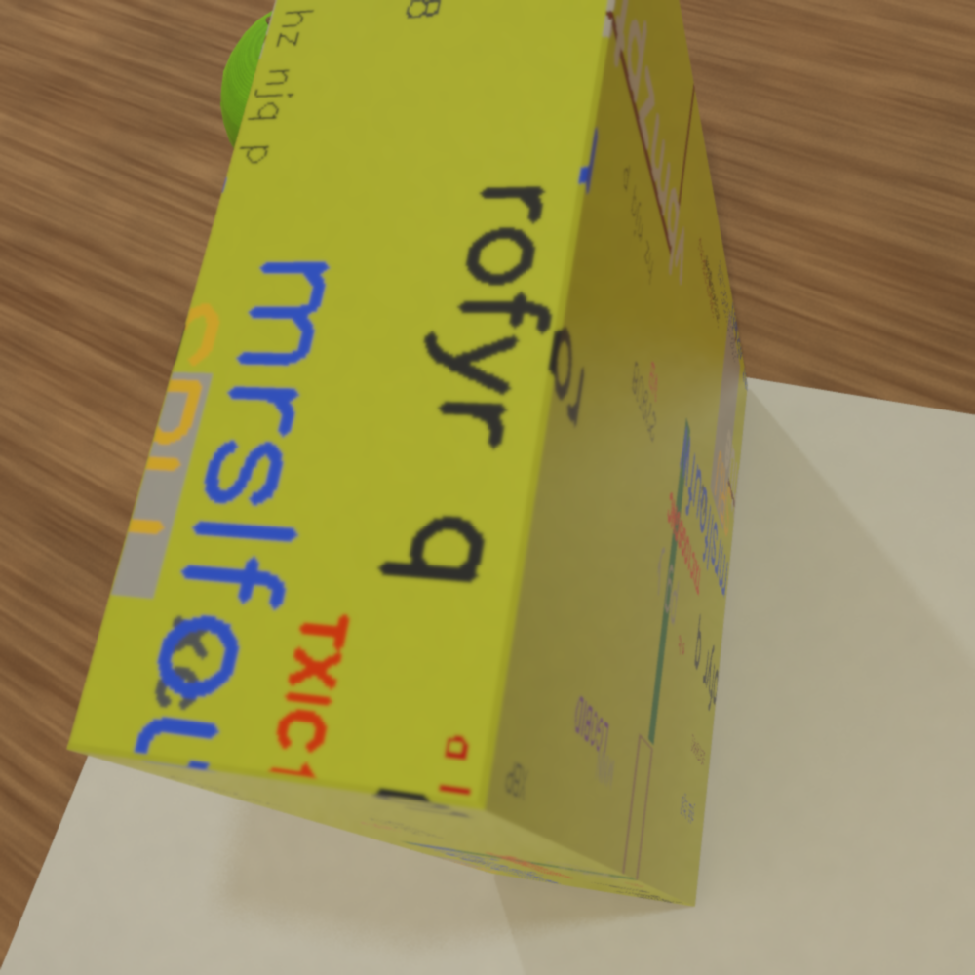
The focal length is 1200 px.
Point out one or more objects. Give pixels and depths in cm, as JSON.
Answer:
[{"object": "box", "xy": [448, 450], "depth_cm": 15.5}]

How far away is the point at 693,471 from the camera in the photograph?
275 mm

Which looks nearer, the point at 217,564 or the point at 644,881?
the point at 217,564

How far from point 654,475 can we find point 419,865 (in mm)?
169

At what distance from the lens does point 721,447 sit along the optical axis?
32.0 centimetres

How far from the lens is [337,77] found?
0.605ft

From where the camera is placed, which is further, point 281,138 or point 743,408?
point 743,408

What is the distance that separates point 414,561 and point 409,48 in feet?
0.272

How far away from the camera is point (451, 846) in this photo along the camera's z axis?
9.07 inches

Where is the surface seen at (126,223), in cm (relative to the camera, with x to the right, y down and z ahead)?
(-14.3, -10.4, 47.3)

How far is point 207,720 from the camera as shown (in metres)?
0.150

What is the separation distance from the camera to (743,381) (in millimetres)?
360

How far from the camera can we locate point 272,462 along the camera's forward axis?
16.2cm

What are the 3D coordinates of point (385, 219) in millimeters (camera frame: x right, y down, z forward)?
(-15, -38, 172)

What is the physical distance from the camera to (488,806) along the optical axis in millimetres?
139

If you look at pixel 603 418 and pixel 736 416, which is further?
pixel 736 416

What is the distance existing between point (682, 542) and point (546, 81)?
0.395 ft

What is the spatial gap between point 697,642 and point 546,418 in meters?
0.157
